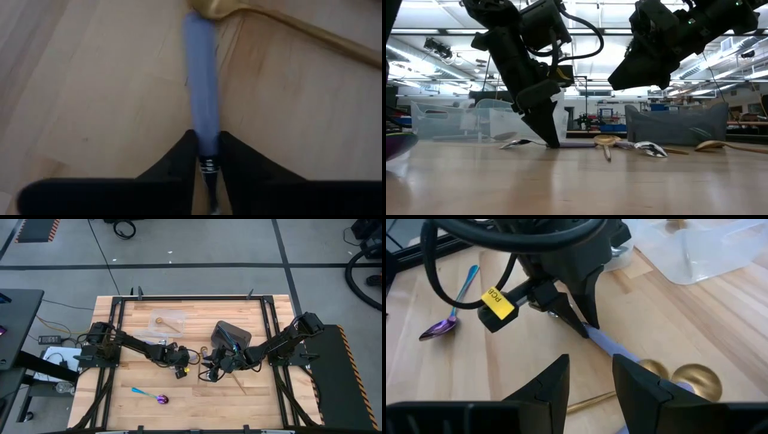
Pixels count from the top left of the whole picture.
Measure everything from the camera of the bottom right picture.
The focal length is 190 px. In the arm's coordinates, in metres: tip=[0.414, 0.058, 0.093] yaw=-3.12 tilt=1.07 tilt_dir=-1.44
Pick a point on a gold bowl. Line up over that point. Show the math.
Gold bowl: at (695, 379)
Where the gripper would land: (607, 414)
Offset right in the image ≈ 0.086 m
Offset up in the image ≈ 0.022 m
Image right, in the arm's axes = (cos(yaw), sin(yaw)) = (cos(-3.12), sin(-3.12)) = (-1.000, -0.022)
Image up, in the arm's axes = (-sin(yaw), cos(yaw)) = (0.022, -1.000)
Move = offset right · image right + offset up · image up = 0.086 · (-1.000, -0.022) + 0.022 · (0.022, -1.000) = (-0.086, -0.024) m
Goal = tip + move = (0.414, 0.058) + (-0.086, -0.024) = (0.328, 0.034) m
Length of the move = √((-0.086)² + (-0.024)²) = 0.089 m
Lined up before moving (within 0.02 m)? 0.089 ≥ 0.02, so no
